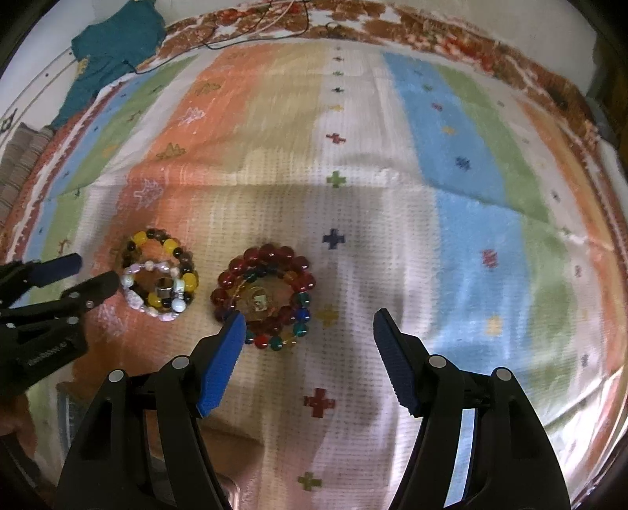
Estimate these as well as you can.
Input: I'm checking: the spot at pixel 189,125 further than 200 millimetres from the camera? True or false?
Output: True
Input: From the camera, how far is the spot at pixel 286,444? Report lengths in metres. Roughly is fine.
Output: 0.12 metres
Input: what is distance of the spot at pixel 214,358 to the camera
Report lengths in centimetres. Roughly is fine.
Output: 8 centimetres
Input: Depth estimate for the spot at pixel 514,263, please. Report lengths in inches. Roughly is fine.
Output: 7 inches
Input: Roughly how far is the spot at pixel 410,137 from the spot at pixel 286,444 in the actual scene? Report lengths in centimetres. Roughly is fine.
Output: 30 centimetres
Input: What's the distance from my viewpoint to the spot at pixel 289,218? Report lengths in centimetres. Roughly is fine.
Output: 19 centimetres
